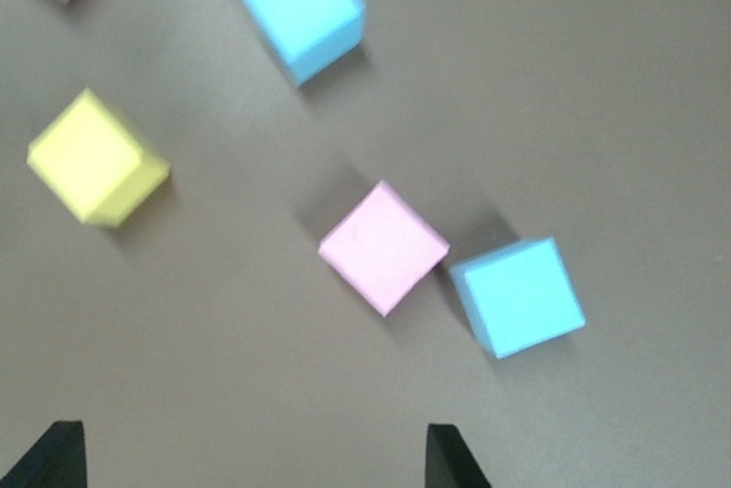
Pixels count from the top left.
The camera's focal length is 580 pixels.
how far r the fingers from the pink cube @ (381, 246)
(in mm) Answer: 234 millimetres
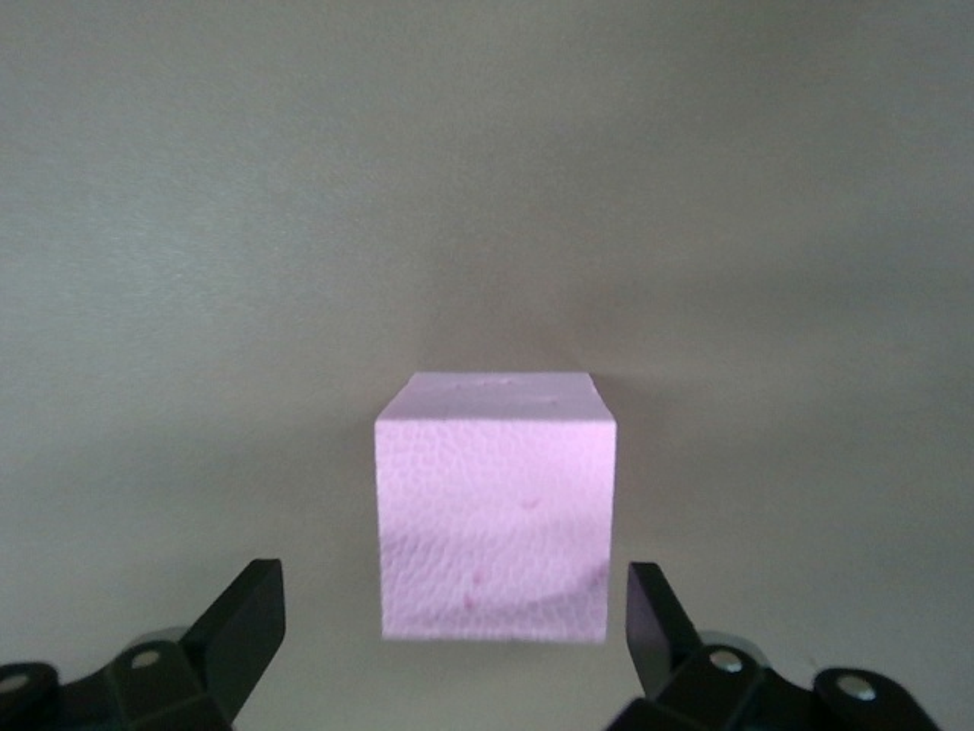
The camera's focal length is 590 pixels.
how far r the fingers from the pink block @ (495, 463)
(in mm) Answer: 50 millimetres
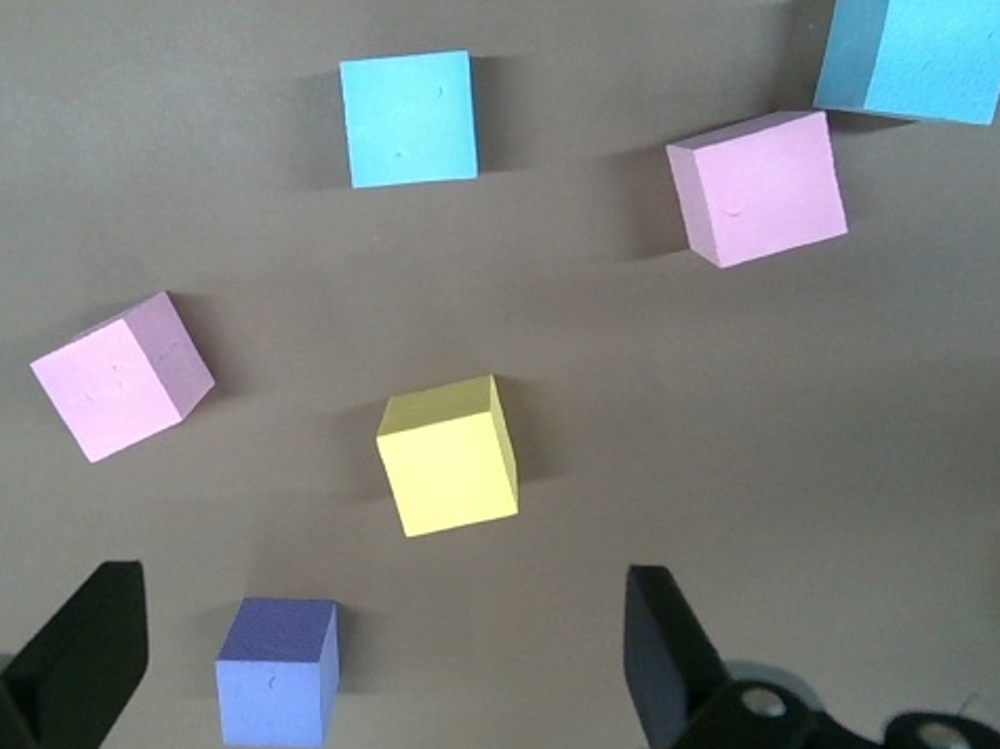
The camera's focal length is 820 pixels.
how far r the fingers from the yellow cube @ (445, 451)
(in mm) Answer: 261 millimetres
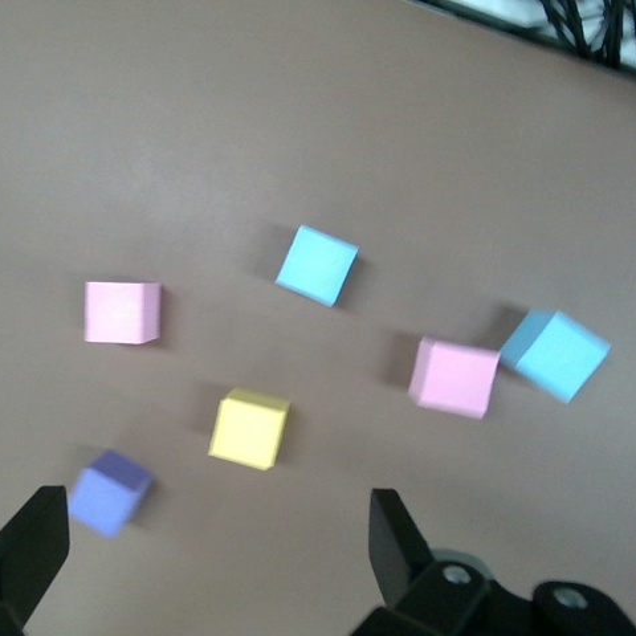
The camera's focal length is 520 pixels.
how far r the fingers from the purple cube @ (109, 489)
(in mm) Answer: 425 millimetres
